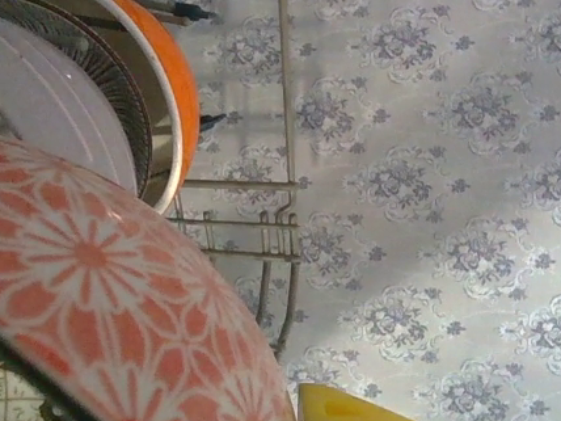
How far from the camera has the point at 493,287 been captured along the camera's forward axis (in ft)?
1.348

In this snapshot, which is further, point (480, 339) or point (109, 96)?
point (480, 339)

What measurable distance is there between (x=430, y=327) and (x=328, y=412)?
366 millimetres

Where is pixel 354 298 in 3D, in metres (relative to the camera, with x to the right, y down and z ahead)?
(0.063, 0.075, 0.435)

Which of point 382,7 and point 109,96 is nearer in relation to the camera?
point 109,96

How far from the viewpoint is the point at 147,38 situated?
19.5 cm

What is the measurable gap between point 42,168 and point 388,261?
387 millimetres

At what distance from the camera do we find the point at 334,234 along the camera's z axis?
17.32 inches

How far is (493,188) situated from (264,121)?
20.0 centimetres

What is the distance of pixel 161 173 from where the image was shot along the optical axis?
208mm

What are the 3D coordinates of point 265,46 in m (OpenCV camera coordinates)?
(-0.014, -0.145, 0.456)

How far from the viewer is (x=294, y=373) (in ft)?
1.458

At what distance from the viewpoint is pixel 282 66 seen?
17.81 inches

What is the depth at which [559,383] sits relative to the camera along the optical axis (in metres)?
0.399

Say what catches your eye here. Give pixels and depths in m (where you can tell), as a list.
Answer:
- rack (290, 156)
- pink flowered bowl (85, 261): 0.056 m
- orange bowl (181, 91): 0.211 m

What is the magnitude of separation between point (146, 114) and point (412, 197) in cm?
28.5

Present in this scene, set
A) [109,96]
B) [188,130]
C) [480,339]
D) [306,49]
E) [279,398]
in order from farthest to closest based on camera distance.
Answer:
[306,49] → [480,339] → [188,130] → [109,96] → [279,398]

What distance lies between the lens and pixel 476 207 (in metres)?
0.415
